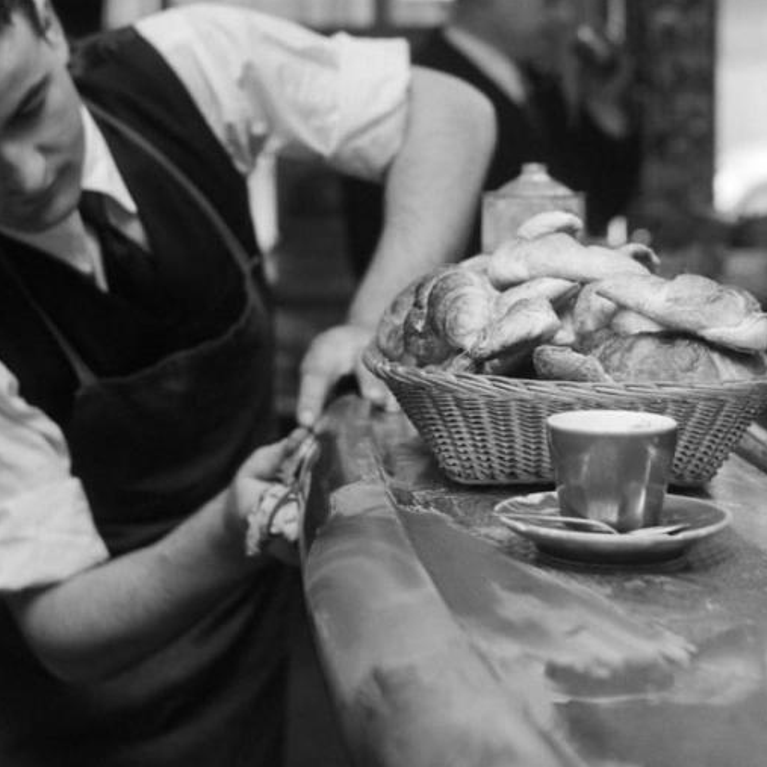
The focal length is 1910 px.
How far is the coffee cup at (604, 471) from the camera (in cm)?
117.0
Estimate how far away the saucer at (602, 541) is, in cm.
115.2
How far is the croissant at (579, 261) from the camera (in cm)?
147.5
